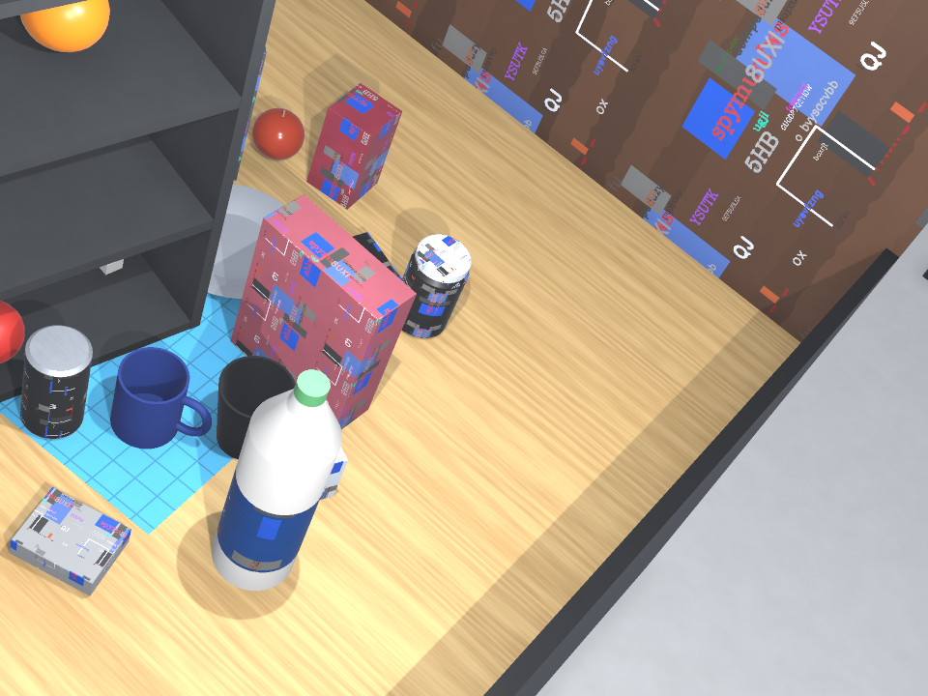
**Question:** Give me the depth of the mug near (x=154, y=385). I need it in feet. Roughly is fine. Spell it out.
**Answer:** five feet

**Question:** Ranking the box near (x=353, y=145) and the spot at pixel (x=276, y=539) by distance from the camera, which comes out farther?
**Answer:** the box near (x=353, y=145)

**Question:** What's the camera depth reading for the cup near (x=246, y=395) in feet? Roughly is fine. Spell it out.
**Answer:** five feet

**Question:** What is the direct line distance between the jar near (x=435, y=283) and the mug near (x=154, y=385) in feet? Roughly is fine. Spell it out.
**Answer:** one foot

**Question:** What's the distance to the spot at pixel (x=922, y=294) from the camera position in feet? Roughly is fine. Spell it out.
**Answer:** ten feet

**Question:** Quick one: the spot at pixel (x=443, y=428) nearer the lens than the spot at pixel (x=294, y=493)?
**Answer:** nope

**Question:** Say the depth of the jar near (x=435, y=283). I need it in feet. Roughly is fine. Spell it out.
**Answer:** five feet

